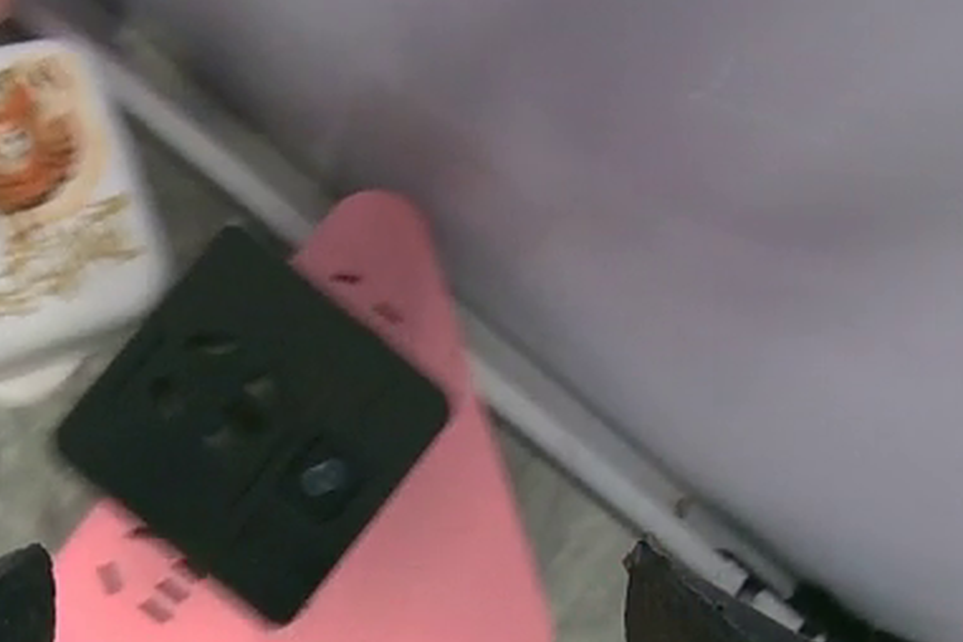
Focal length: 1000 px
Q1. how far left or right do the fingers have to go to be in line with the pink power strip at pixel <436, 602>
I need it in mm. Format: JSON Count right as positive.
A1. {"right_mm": 22}

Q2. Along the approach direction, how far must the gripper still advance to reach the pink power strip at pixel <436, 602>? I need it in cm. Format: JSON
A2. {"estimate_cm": 5}

